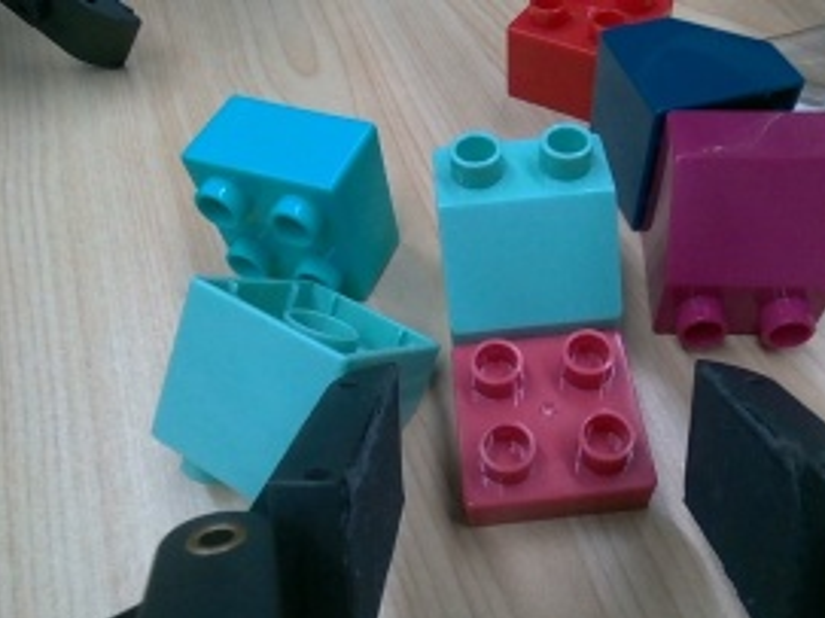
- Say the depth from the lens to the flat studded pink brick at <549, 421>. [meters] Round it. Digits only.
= 0.11
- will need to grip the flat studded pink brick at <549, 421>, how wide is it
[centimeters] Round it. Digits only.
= 3
